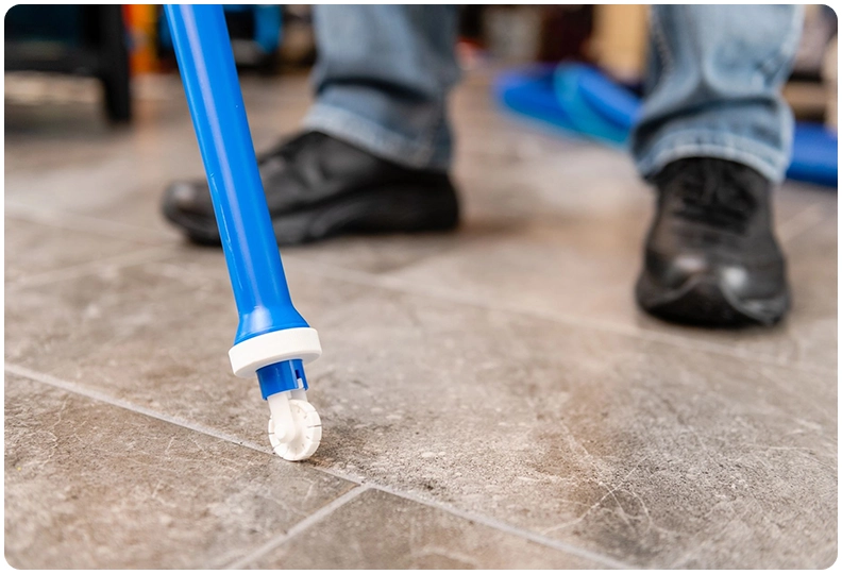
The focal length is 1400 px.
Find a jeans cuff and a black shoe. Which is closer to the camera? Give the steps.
Jeans cuff: at (713, 149), depth: about 118.7 cm
Black shoe: at (326, 196), depth: about 133.7 cm
Compare the depths: 118.7 < 133.7
Closer: jeans cuff
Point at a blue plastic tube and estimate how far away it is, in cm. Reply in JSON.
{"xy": [235, 183], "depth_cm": 87.2}
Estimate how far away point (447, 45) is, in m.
1.380
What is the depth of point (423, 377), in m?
1.005
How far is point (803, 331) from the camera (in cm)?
111.9
